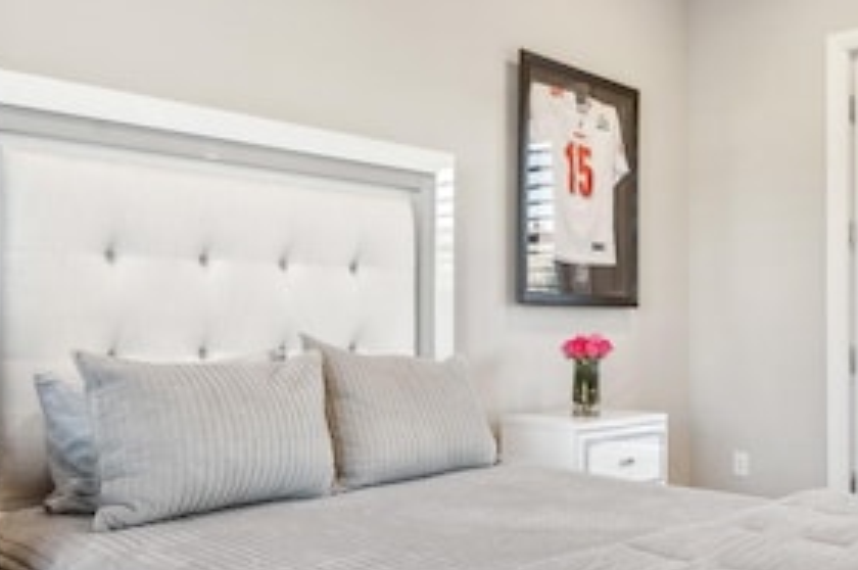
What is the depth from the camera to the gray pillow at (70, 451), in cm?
196.9
